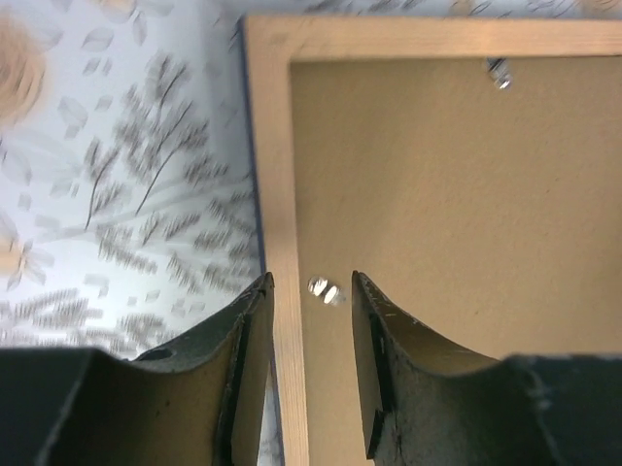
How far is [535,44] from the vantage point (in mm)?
178

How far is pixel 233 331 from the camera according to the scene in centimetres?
8.8

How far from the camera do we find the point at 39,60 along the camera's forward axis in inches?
5.10

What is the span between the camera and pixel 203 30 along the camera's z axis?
0.467 feet

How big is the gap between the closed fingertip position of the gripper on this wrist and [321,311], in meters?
0.06

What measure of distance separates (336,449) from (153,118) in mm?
224

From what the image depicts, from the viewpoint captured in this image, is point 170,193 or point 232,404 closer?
point 232,404

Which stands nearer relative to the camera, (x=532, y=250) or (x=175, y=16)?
(x=175, y=16)

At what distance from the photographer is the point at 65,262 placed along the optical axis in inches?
6.17

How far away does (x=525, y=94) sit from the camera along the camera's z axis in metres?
0.19

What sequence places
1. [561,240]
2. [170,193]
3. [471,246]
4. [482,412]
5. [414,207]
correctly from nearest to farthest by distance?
[482,412], [170,193], [414,207], [471,246], [561,240]

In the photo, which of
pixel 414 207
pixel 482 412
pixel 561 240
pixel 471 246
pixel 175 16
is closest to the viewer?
pixel 482 412

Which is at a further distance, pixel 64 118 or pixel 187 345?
pixel 64 118

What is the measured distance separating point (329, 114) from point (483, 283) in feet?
0.47

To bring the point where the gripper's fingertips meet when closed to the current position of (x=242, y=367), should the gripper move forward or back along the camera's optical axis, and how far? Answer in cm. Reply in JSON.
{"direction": "back", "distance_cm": 6.8}

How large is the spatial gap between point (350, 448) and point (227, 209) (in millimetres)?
183

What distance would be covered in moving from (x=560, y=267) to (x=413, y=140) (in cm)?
14.7

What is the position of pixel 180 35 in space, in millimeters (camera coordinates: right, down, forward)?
(-51, -74, 140)

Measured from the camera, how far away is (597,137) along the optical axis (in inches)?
8.55

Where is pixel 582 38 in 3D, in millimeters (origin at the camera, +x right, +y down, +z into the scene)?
(130, -96, 185)

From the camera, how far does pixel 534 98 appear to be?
196mm

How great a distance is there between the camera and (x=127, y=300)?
171 millimetres

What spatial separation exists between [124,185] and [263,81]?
0.07 m

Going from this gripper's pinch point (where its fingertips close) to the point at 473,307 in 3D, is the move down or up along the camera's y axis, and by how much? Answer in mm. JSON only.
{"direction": "down", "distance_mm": 26}

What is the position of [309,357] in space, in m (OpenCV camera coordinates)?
(-0.004, 0.069, 0.212)

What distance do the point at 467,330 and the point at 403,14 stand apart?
18.6 cm

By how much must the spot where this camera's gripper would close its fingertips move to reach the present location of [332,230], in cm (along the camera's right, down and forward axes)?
(1.0, -2.1, 3.8)
